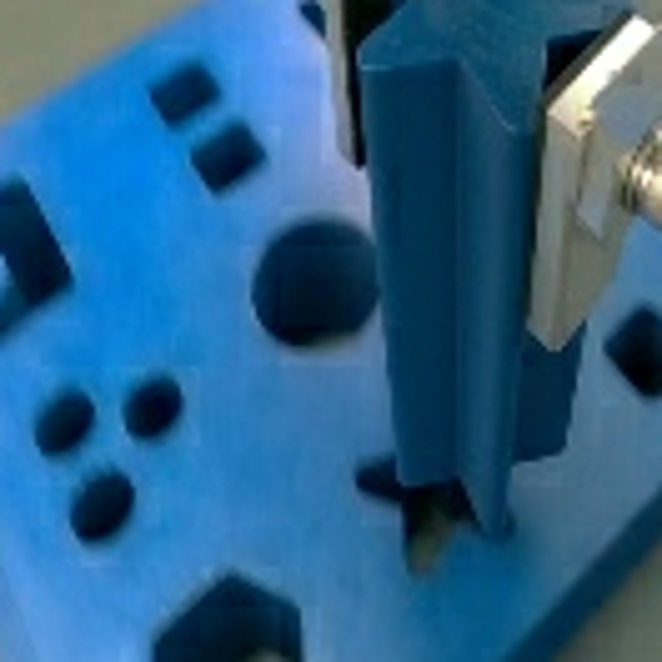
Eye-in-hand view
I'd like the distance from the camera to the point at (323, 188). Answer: Depth: 27.0 cm.
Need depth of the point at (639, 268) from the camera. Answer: The point at (639, 268) sits about 24.0 cm away.
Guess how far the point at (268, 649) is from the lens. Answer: 25.0 cm or so.
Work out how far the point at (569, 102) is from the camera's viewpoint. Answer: Roughly 10.1 cm.
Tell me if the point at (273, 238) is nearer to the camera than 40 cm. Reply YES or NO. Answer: YES
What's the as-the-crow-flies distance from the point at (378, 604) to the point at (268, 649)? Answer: Close to 6.1 cm.
